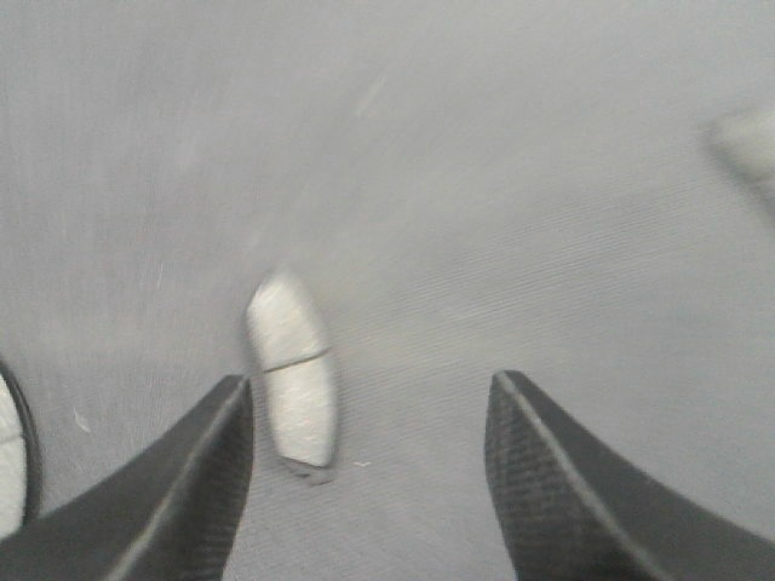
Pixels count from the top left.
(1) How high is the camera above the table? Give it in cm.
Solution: 34.2 cm
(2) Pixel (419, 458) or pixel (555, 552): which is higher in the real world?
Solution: pixel (555, 552)
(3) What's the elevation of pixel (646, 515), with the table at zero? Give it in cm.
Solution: 26.8 cm
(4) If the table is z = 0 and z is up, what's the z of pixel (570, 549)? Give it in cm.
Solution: 26.0 cm
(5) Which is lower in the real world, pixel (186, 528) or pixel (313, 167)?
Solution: pixel (313, 167)
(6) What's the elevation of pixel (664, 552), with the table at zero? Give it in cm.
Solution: 27.5 cm
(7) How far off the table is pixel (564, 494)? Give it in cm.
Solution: 25.8 cm
